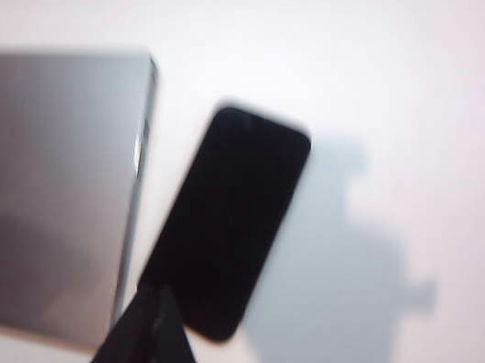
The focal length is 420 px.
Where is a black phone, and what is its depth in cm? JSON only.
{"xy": [210, 253], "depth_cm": 30.0}
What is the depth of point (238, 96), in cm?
33.3
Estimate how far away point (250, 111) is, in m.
0.317
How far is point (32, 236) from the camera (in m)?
0.335
